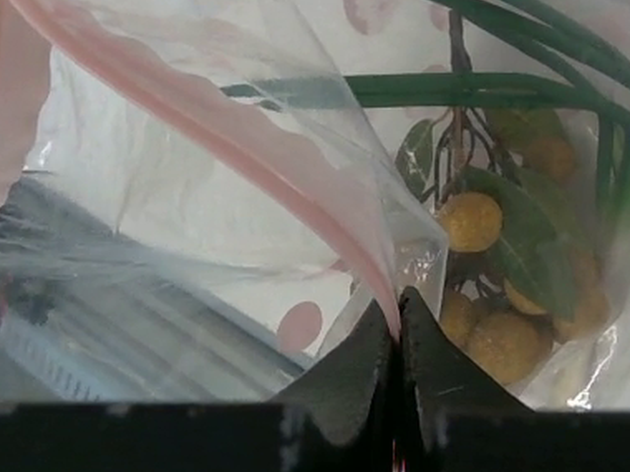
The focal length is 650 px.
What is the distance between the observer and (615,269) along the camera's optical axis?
0.335 metres

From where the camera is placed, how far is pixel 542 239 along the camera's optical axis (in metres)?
0.335

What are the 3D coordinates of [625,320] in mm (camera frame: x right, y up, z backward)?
(175, -48, -335)

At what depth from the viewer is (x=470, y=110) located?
35.3 cm

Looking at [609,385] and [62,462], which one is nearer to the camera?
[62,462]

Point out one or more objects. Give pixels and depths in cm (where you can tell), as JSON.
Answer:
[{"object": "tan-brown round fruits", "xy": [503, 320]}, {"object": "long green leaves", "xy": [511, 90], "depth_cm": 35.0}]

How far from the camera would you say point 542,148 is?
1.122 feet

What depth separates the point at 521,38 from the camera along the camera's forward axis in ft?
1.149

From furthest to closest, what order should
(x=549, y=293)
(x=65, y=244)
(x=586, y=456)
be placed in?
1. (x=65, y=244)
2. (x=549, y=293)
3. (x=586, y=456)

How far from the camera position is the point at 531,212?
33.5 centimetres

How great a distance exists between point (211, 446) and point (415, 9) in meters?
0.376

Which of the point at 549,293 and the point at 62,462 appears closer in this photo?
the point at 62,462

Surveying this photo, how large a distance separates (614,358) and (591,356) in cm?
1.3

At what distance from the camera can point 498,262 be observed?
33.7cm

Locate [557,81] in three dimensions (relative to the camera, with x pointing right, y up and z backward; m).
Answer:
(0.137, 0.088, -0.342)

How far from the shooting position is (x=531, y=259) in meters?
0.337

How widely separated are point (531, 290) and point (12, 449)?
0.325 m
